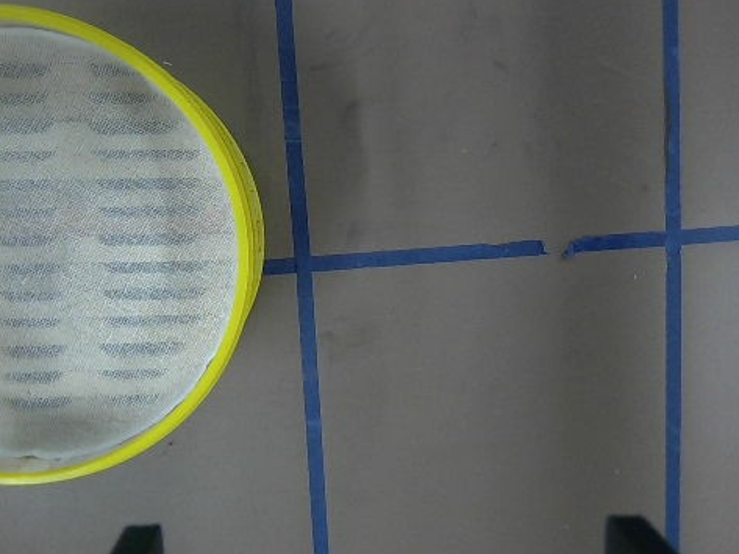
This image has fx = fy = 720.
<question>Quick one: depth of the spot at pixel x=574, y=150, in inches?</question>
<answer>About 18.0 inches.</answer>
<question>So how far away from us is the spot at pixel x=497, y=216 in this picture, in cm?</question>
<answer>The camera is 45.8 centimeters from the spot at pixel x=497, y=216.</answer>
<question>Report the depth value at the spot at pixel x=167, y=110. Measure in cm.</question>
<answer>The depth is 34.0 centimeters.</answer>
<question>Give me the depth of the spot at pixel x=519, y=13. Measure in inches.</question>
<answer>It's 17.3 inches away.</answer>
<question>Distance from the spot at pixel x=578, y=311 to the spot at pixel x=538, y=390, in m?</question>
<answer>Approximately 0.058 meters.</answer>
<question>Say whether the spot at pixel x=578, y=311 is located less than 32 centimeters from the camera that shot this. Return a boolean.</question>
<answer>false</answer>
